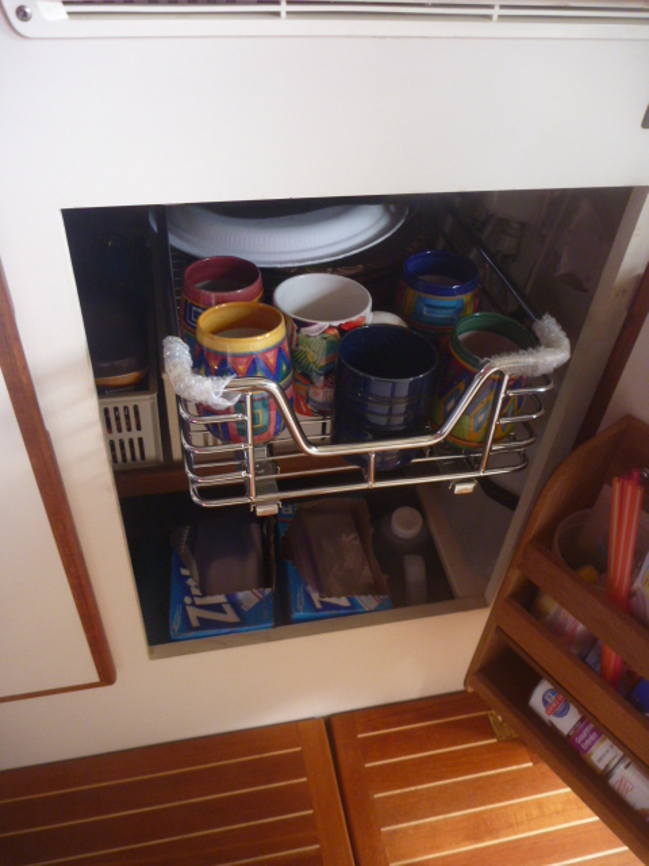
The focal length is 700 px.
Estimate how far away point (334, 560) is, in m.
0.890
